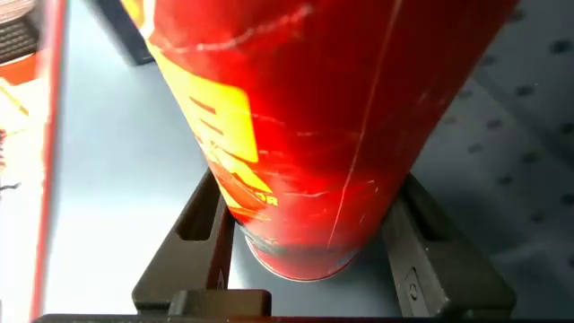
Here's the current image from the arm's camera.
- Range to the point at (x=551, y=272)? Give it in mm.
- roughly 165 mm
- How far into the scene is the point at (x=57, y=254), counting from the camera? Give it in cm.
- roughly 21.9 cm
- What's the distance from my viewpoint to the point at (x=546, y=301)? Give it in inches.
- roughly 6.4 in
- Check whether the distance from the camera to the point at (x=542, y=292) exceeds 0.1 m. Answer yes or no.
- yes
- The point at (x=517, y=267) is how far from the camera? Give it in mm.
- roughly 171 mm
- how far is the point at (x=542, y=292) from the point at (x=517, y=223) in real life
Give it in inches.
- roughly 1.5 in
